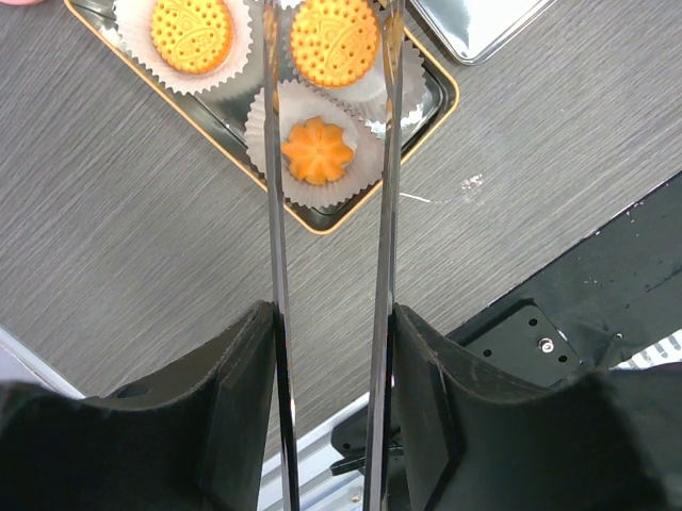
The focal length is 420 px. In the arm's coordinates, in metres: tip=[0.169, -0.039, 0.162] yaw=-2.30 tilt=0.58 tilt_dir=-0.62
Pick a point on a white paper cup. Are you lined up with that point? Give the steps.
White paper cup: at (302, 103)
Spot straight below the gripper: (350, 219)
Offset right in the picture ≈ -0.030 m
Offset up in the picture ≈ 0.077 m
Picture right, in the arm's axes = (cos(yaw), sin(yaw)) = (cos(-2.30), sin(-2.30)) = (-0.666, -0.746)
Picture up, in the arm's axes = (-sin(yaw), cos(yaw)) = (0.746, -0.666)
Move = offset right × picture right + offset up × picture up = -0.030 × (-0.666, -0.746) + 0.077 × (0.746, -0.666) = (0.077, -0.029) m
Goal = tip + move = (0.169, -0.039) + (0.077, -0.029) = (0.246, -0.068) m
Length of the move = √(0.077² + (-0.029)²) = 0.082 m
Lined up (within 0.02 m)? 0.082 ≥ 0.02, so no
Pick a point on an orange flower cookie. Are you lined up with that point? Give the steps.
Orange flower cookie: at (315, 149)
Spot straight below the gripper: (350, 219)
Offset right in the picture ≈ -0.021 m
Offset up in the picture ≈ 0.049 m
Picture right, in the arm's axes = (cos(yaw), sin(yaw)) = (cos(-2.30), sin(-2.30)) = (-0.666, -0.746)
Picture up, in the arm's axes = (-sin(yaw), cos(yaw)) = (0.746, -0.666)
Move = offset right × picture right + offset up × picture up = -0.021 × (-0.666, -0.746) + 0.049 × (0.746, -0.666) = (0.051, -0.017) m
Goal = tip + move = (0.169, -0.039) + (0.051, -0.017) = (0.220, -0.056) m
Length of the move = √(0.051² + (-0.017)²) = 0.054 m
Lined up (within 0.02 m)? 0.054 ≥ 0.02, so no
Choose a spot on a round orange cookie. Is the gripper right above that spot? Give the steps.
Round orange cookie: at (190, 29)
Spot straight below the gripper: (350, 219)
Offset right in the picture ≈ -0.095 m
Offset up in the picture ≈ 0.119 m
Picture right, in the arm's axes = (cos(yaw), sin(yaw)) = (cos(-2.30), sin(-2.30)) = (-0.666, -0.746)
Picture up, in the arm's axes = (-sin(yaw), cos(yaw)) = (0.746, -0.666)
Move = offset right × picture right + offset up × picture up = -0.095 × (-0.666, -0.746) + 0.119 × (0.746, -0.666) = (0.152, -0.008) m
Goal = tip + move = (0.169, -0.039) + (0.152, -0.008) = (0.321, -0.047) m
Length of the move = √(0.152² + (-0.008)²) = 0.152 m
Lined up (within 0.02 m)? 0.152 ≥ 0.02, so no
